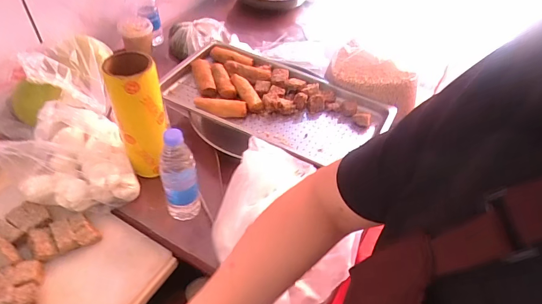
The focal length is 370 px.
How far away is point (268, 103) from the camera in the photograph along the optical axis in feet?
2.935

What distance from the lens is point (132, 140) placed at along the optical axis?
0.757 meters

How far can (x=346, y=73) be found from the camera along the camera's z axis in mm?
903

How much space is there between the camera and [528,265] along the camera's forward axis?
19.0 centimetres

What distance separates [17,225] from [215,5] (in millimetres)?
1165

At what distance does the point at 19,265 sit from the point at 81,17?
0.718 meters

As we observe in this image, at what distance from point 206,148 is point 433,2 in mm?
606

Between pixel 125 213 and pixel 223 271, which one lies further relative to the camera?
pixel 125 213

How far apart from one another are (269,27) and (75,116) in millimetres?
728

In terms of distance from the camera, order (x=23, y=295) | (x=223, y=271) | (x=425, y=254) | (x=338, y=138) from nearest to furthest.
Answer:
1. (x=425, y=254)
2. (x=223, y=271)
3. (x=23, y=295)
4. (x=338, y=138)

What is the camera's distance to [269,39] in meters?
1.211

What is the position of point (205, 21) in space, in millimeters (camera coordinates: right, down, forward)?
(-199, -397, 1121)

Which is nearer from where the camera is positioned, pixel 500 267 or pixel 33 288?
pixel 500 267

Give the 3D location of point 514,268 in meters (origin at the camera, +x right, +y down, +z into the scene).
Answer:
(0.130, 0.062, 0.195)

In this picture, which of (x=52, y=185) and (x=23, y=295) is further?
(x=52, y=185)

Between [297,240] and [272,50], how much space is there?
88.5 cm

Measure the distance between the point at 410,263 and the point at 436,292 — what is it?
0.029 m

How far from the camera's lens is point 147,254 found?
0.702 meters

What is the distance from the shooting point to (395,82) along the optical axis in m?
0.877

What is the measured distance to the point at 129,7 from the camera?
1139 mm

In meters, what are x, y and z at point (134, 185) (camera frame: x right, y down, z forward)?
(-0.285, 0.069, 0.771)

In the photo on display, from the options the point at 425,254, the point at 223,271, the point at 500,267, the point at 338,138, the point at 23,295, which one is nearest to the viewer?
the point at 500,267

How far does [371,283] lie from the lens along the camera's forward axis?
285 mm
